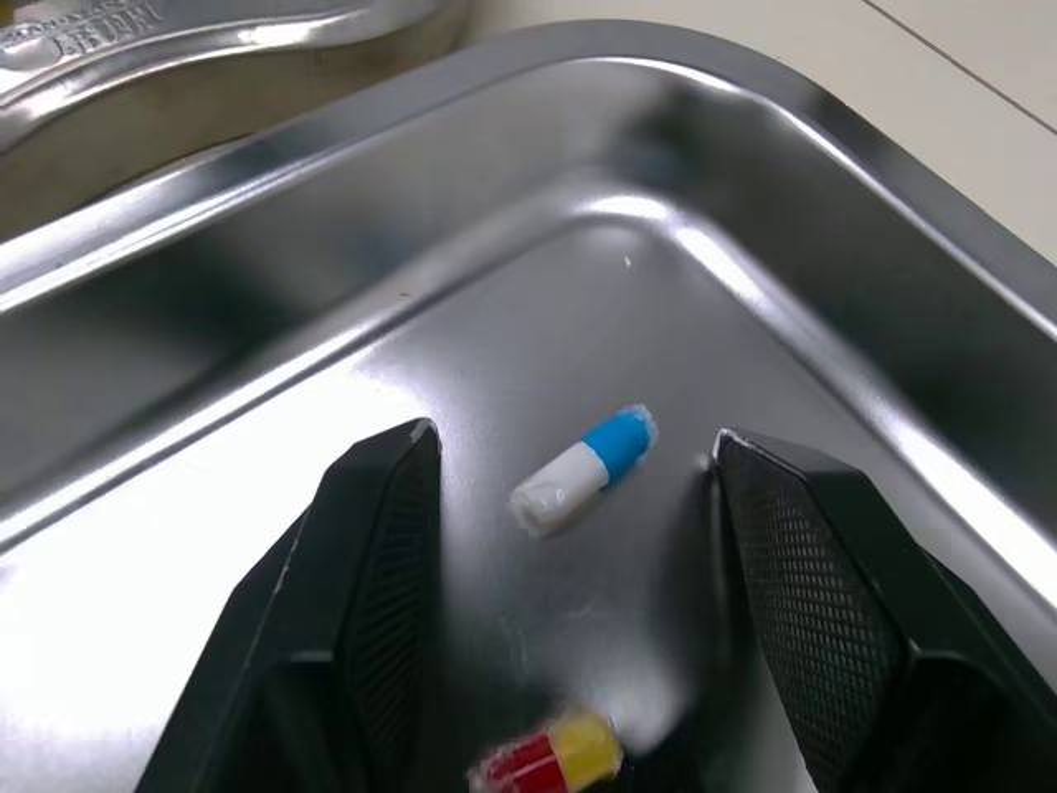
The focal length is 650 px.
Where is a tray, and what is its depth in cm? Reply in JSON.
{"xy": [567, 223], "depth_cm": 12.2}
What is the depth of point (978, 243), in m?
0.101
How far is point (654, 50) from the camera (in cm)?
11.4
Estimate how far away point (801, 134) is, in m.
0.110
